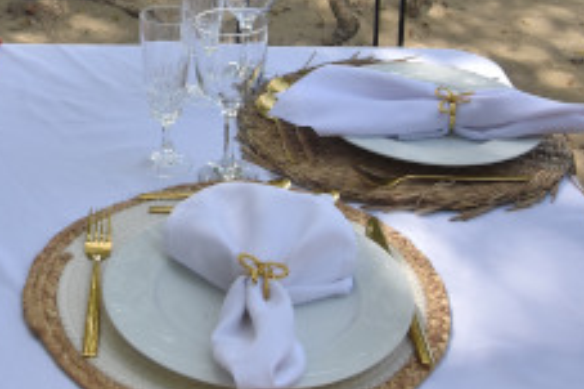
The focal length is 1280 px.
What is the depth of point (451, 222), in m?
1.302
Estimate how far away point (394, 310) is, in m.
1.125
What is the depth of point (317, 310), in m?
1.131
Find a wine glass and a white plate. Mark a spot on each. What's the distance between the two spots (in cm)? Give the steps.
Wine glass: pixel (230, 73), depth ≈ 133.5 cm
White plate: pixel (194, 313), depth ≈ 113.1 cm
Offset across the image ≈ 21.1 cm
Depth offset = 133.5 - 113.1 = 20.4 cm
Distance = √(offset across the image² + depth offset²) = √(21.1² + 20.4²) = 29.3 cm
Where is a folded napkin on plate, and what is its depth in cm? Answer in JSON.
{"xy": [423, 106], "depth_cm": 145.6}
